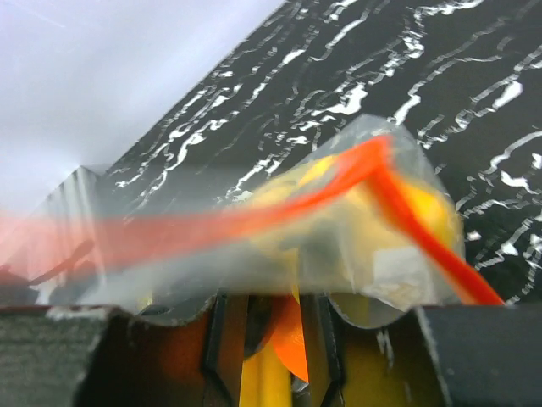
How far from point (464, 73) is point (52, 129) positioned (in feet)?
1.747

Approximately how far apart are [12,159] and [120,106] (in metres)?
0.176

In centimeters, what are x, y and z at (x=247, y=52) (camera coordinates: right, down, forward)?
(-3.7, -21.5, 45.9)

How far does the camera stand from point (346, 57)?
359mm

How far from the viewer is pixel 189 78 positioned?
50.5cm

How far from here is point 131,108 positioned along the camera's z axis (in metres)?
0.521

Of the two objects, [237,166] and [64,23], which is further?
[64,23]

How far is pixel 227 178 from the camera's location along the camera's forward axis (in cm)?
36.1

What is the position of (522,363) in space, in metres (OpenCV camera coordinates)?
(0.023, 0.014, 0.030)

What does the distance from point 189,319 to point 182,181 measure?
0.348 m

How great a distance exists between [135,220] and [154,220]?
3.6 centimetres

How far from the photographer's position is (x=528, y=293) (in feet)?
0.635

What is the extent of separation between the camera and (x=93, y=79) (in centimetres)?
47.0

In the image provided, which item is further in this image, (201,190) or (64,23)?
(64,23)

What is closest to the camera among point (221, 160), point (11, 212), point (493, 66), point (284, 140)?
point (493, 66)

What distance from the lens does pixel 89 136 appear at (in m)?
0.517

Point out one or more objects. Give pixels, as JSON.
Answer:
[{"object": "clear film", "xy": [255, 255]}]

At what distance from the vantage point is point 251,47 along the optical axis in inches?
18.10
